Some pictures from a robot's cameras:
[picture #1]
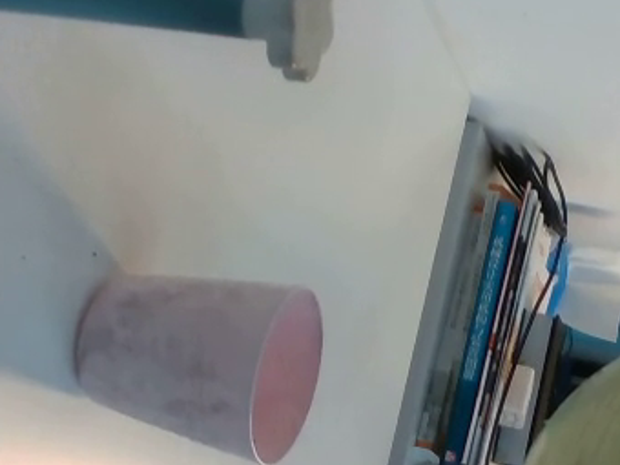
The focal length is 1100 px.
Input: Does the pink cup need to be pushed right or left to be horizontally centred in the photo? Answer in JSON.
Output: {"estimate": "right"}
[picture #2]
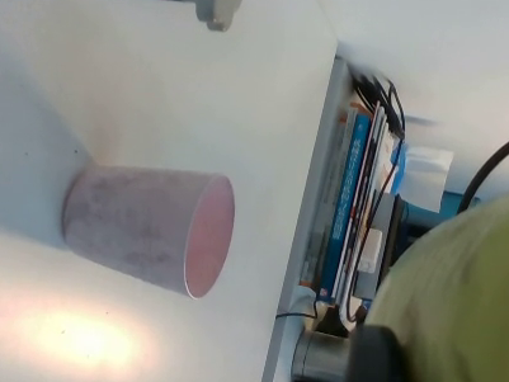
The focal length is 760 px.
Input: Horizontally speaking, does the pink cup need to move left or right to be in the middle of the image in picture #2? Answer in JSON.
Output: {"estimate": "right"}
